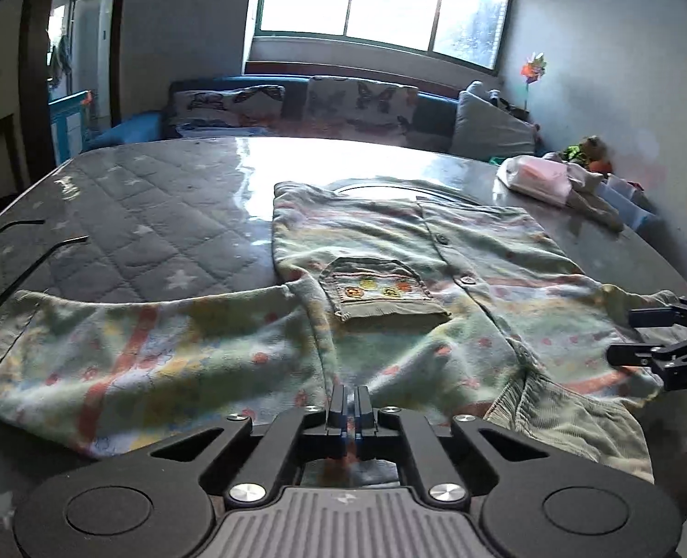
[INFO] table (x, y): column 152, row 227
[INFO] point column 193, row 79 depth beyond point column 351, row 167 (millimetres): 1071
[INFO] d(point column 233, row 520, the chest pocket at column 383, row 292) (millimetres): 202
